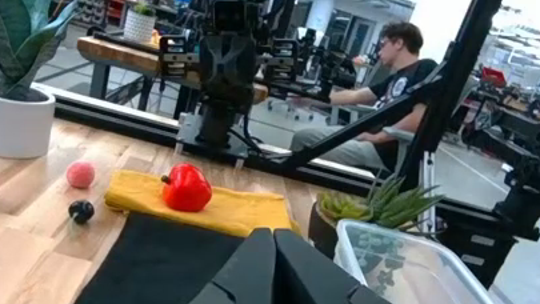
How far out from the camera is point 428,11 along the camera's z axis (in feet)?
13.935

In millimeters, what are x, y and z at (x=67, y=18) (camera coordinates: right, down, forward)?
(-255, -168, 533)

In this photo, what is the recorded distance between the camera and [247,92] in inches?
29.49

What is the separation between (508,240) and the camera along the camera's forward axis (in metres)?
0.870

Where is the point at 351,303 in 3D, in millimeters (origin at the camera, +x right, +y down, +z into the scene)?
(13, 24, 67)

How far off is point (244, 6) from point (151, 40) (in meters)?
1.693

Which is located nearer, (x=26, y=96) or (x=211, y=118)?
(x=26, y=96)

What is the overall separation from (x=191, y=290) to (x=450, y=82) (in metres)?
0.590

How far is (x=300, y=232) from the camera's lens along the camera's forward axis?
23.27 inches

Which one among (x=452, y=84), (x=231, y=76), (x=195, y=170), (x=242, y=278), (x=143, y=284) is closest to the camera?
(x=242, y=278)

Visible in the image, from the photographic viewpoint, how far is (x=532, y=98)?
4318 millimetres

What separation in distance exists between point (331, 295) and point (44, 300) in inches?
13.16

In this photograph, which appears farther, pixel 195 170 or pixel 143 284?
pixel 195 170

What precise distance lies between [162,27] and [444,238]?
6.169 ft

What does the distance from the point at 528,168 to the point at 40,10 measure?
838mm

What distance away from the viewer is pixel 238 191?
0.667m

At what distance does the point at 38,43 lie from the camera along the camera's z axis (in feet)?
1.700

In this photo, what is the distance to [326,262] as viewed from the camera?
0.084 m

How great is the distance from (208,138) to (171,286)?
432mm

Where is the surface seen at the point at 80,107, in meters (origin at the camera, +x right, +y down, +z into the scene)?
(-0.346, -0.082, 0.771)

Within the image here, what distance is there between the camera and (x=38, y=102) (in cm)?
53.5

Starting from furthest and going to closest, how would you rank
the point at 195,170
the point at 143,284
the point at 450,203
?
the point at 450,203 > the point at 195,170 > the point at 143,284

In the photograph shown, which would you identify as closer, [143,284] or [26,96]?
[143,284]
